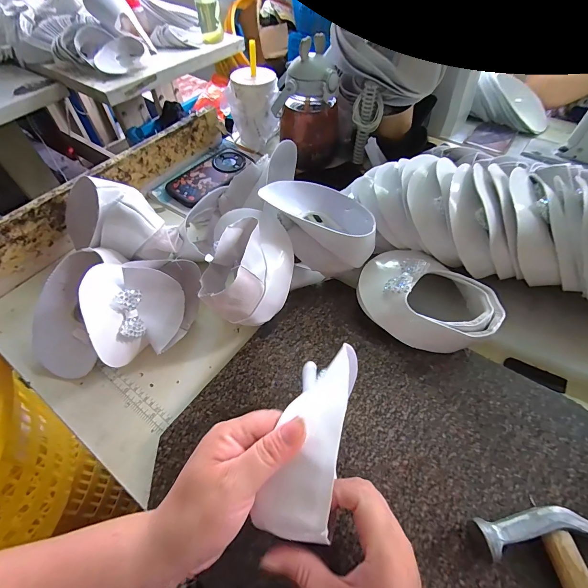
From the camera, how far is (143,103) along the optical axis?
119.6cm

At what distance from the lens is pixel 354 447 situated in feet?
1.076

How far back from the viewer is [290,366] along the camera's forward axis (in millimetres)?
381

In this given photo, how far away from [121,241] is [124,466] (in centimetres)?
27.1

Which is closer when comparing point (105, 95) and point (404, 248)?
point (404, 248)

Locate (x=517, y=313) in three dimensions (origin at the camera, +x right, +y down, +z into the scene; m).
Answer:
(0.279, 0.025, 0.400)

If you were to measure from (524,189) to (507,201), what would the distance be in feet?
0.104

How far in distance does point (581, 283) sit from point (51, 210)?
2.287ft

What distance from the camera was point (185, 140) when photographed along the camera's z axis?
0.599 metres

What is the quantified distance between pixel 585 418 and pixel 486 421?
103 millimetres

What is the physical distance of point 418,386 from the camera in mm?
362

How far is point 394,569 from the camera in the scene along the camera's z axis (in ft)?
0.661

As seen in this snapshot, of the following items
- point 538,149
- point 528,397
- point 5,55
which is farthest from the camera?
point 5,55

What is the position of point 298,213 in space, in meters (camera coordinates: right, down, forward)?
(0.006, -0.110, 0.438)

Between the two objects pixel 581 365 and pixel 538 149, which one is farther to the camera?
pixel 538 149

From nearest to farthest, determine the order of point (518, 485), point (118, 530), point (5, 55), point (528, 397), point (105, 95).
1. point (118, 530)
2. point (518, 485)
3. point (528, 397)
4. point (105, 95)
5. point (5, 55)

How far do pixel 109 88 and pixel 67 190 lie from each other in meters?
0.559

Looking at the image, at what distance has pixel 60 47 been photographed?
87.9cm

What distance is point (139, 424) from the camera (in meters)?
0.364

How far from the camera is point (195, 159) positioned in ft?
2.061

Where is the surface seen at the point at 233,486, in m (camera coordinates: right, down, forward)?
(-0.037, 0.119, 0.199)

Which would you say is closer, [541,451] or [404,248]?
[541,451]

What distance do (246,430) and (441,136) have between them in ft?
2.215
